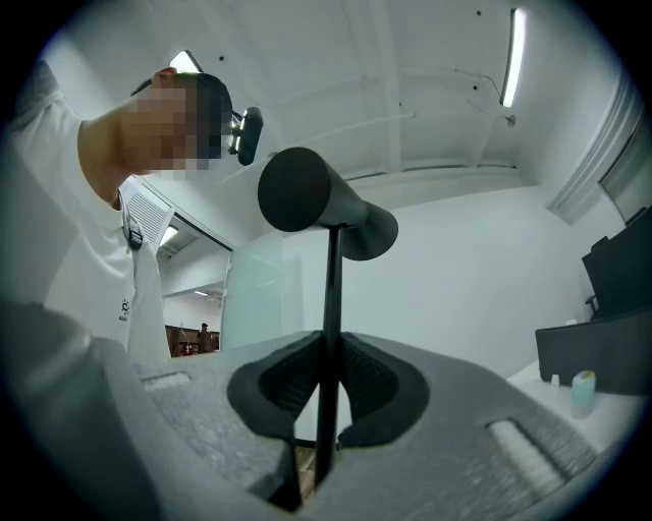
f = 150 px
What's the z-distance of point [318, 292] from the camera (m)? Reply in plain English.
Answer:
Depth: 1.62 m.
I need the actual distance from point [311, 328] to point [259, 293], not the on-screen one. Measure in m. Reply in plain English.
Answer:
Approximately 0.63 m.
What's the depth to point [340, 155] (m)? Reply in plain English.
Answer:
Approximately 2.13 m.
